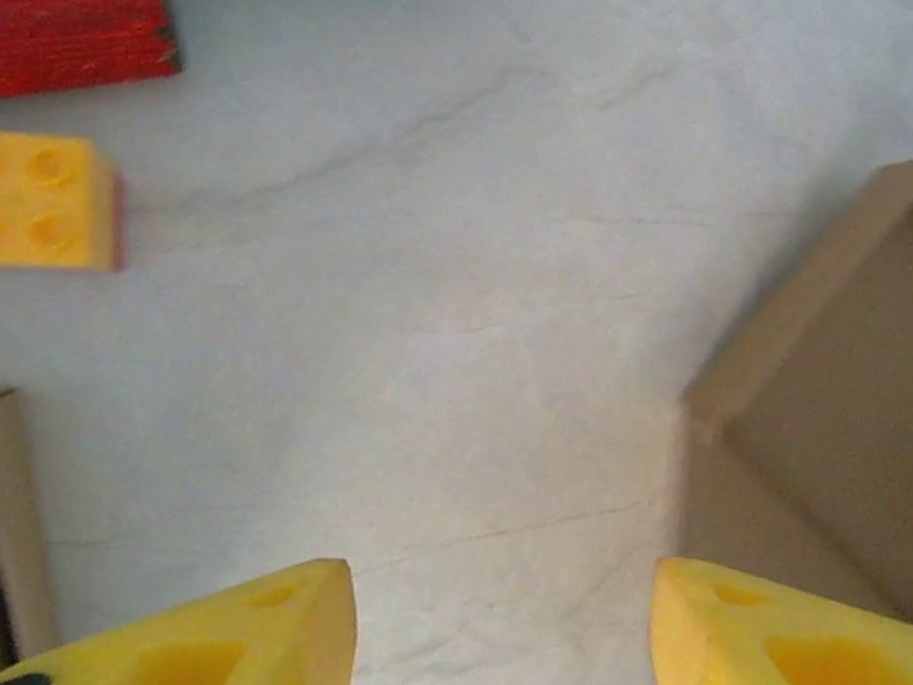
Along the gripper's pointing direction, how far is the fingertip plane from the brown cardboard box near column 892, row 424, in meters? Tell me briefly. -> The brown cardboard box near column 892, row 424 is 0.211 m ahead.
Is the brown cardboard box near column 892, row 424 left or right of the robot hand? Tell me briefly. -> Should be right.
